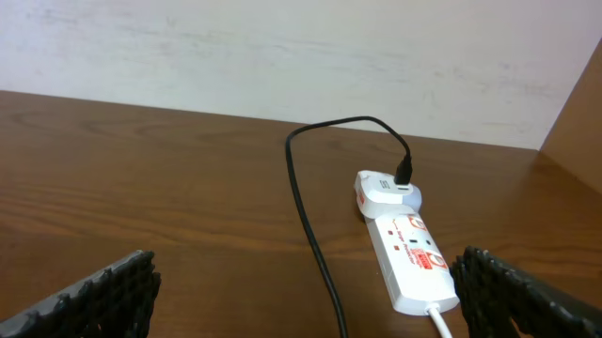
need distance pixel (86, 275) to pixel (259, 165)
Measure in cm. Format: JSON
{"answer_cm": 25.1}
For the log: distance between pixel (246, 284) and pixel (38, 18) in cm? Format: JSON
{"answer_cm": 58.8}
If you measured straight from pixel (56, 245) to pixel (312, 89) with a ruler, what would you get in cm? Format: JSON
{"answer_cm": 45.1}
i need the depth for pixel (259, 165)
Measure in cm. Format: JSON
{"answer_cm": 46.0}
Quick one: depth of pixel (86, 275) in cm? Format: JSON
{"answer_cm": 27.1}
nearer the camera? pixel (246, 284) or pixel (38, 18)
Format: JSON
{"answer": "pixel (246, 284)"}
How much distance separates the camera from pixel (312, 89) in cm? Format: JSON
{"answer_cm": 58.3}
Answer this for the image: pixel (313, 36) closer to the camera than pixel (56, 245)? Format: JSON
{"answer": false}
